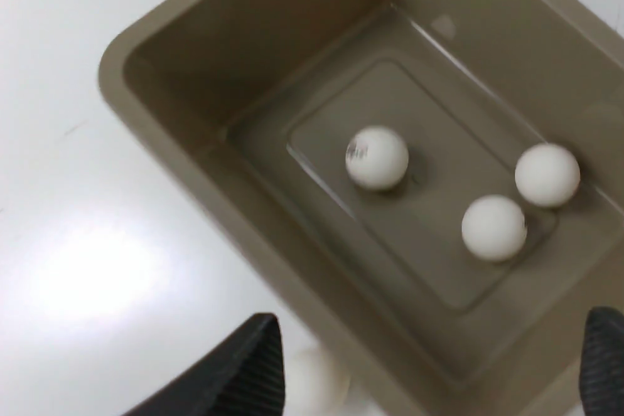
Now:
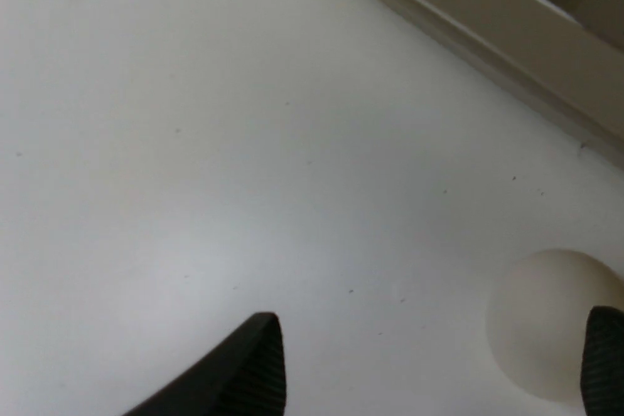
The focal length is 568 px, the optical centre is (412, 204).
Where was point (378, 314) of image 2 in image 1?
hidden
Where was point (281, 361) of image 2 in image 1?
on the gripper
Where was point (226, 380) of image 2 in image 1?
on the gripper
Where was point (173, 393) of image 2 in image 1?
on the gripper
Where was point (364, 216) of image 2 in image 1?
[226, 308]
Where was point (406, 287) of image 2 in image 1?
hidden
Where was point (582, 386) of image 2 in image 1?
on the gripper
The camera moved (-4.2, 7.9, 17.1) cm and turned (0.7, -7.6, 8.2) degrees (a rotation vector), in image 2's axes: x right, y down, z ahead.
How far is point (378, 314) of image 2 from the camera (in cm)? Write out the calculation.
Match in image 1: hidden, so can't triangulate
Depth ~ 19.2 cm
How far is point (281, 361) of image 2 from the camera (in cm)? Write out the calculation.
Match in image 1: it moves with the camera, so can't triangulate
Depth ~ 11.9 cm
